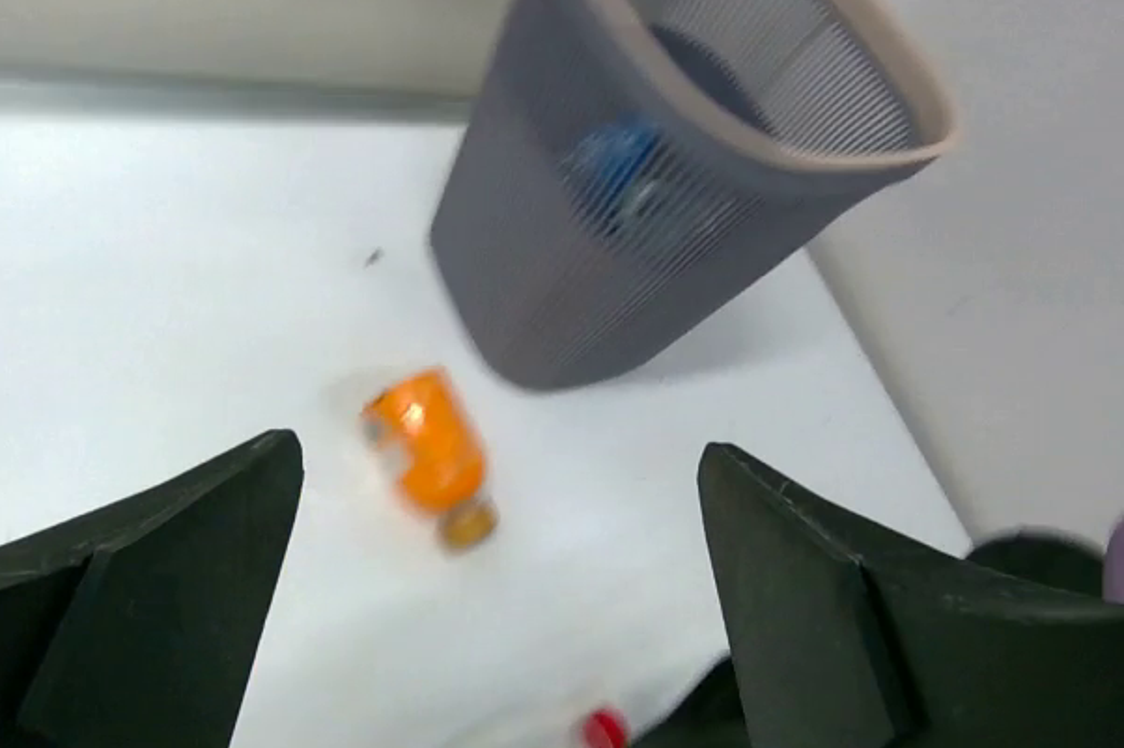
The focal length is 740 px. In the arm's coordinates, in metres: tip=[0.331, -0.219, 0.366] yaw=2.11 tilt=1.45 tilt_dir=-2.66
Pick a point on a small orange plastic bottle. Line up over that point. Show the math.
Small orange plastic bottle: pixel (417, 422)
Spot straight below the gripper: (268, 692)
Error right in the image ≈ 0.056 m
Error up in the image ≈ 0.159 m
Image right, in the arm's axes = (cos(yaw), sin(yaw)) = (cos(2.11), sin(2.11)) = (-0.513, 0.858)
Image up, in the arm's axes = (-sin(yaw), cos(yaw)) = (-0.858, -0.513)
Move = error right × image right + error up × image up = 0.056 × (-0.513, 0.858) + 0.159 × (-0.858, -0.513) = (-0.165, -0.034) m
Target = tip + move = (0.331, -0.219) + (-0.165, -0.034) = (0.166, -0.253) m
Length of the move = √((-0.165)² + (-0.034)²) = 0.168 m
Lined up before the move (within 0.02 m)? 0.168 ≥ 0.02, so no
